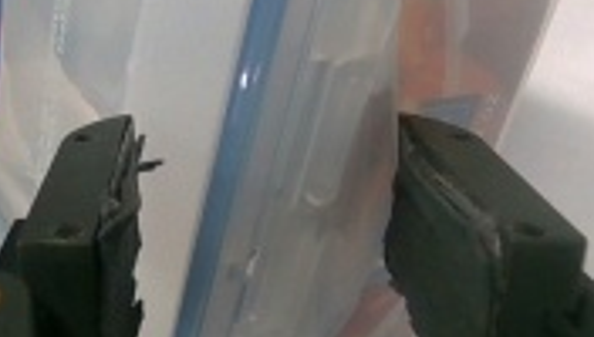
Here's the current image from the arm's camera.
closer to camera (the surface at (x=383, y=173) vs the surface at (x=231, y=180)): surface at (x=231, y=180)
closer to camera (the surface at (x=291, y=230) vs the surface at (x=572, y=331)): surface at (x=572, y=331)
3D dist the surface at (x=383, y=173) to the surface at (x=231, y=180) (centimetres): 3.1
